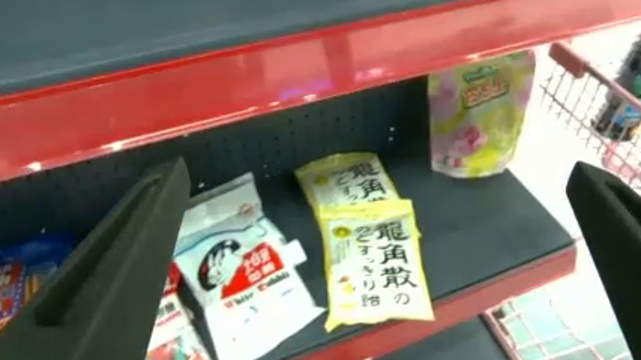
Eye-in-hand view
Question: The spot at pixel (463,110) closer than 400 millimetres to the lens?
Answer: No.

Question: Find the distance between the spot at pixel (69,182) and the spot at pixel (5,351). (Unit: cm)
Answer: Around 64 centimetres.

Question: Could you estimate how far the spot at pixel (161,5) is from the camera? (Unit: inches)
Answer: Around 12 inches.

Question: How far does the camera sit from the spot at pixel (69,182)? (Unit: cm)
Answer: Around 65 centimetres.

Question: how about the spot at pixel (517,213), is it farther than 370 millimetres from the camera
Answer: Yes.

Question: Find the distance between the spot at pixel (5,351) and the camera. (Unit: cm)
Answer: Around 7 centimetres.

